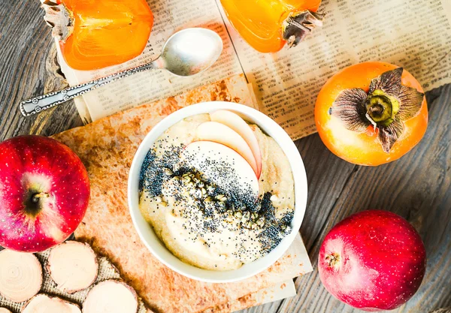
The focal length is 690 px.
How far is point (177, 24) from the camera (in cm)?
50.2
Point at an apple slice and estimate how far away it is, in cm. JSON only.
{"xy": [222, 167], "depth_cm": 45.4}
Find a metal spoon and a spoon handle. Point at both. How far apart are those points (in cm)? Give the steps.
Metal spoon: at (171, 59), depth ≈ 49.2 cm
Spoon handle: at (74, 91), depth ≈ 48.7 cm
Offset across the image ≈ 7.1 cm
Depth offset = 49.2 − 48.7 = 0.5 cm
Total distance = √(offset across the image² + depth offset²) = √(7.1² + 0.5²) = 7.1 cm
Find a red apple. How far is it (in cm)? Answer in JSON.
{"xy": [372, 260], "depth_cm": 45.4}
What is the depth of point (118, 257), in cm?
49.2
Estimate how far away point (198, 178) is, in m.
0.458
